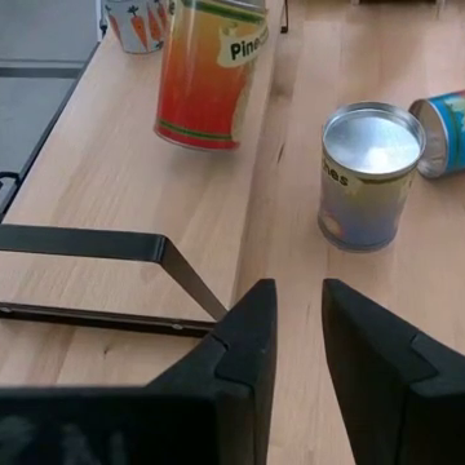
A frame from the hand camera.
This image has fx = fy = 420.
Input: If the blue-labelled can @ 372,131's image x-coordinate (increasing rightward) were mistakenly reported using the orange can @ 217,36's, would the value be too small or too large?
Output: Too small.
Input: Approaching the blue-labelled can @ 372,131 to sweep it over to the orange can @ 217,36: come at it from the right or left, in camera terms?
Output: Right.
